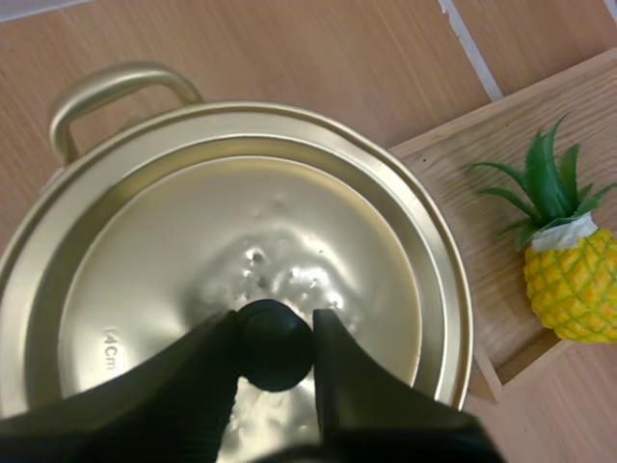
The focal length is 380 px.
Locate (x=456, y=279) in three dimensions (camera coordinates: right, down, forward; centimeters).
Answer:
(5.9, 2.0, 15.7)

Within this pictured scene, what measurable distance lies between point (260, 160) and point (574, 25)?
1.063 feet

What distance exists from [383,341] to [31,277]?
0.126 meters

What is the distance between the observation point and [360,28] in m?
0.251

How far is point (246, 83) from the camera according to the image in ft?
0.733

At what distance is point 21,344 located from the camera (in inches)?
4.41

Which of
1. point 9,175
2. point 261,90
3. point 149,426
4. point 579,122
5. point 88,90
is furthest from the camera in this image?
point 579,122

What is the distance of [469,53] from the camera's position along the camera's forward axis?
0.274 meters

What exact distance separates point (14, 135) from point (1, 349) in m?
0.125

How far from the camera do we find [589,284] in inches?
7.78

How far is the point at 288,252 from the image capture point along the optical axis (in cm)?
14.1

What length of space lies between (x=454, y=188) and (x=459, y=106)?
65mm

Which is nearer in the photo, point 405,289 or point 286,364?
point 286,364

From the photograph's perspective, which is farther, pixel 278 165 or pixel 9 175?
pixel 9 175

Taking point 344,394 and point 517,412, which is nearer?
point 344,394

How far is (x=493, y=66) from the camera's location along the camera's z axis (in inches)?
10.97

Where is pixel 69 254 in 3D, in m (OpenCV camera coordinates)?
(-0.078, 0.008, 0.118)

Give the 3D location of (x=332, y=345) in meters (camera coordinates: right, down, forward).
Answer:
(0.004, 0.029, 0.094)

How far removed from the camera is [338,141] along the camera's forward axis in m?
0.145

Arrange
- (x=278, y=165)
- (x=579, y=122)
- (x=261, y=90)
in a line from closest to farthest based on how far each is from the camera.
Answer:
(x=278, y=165)
(x=261, y=90)
(x=579, y=122)

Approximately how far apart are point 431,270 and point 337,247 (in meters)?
0.042

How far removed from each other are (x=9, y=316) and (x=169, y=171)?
6.5cm

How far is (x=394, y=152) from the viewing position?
0.712ft
